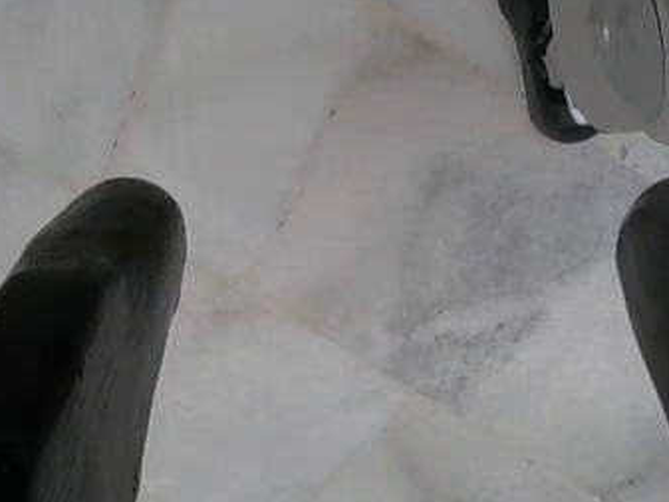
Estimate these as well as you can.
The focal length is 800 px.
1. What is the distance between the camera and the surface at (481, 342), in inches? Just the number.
25.1
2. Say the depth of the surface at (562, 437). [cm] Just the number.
65.7
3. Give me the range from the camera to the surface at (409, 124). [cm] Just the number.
58.8
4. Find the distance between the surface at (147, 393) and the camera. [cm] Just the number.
9.4
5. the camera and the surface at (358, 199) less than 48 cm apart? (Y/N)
N.
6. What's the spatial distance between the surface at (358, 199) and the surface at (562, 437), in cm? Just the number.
25.8
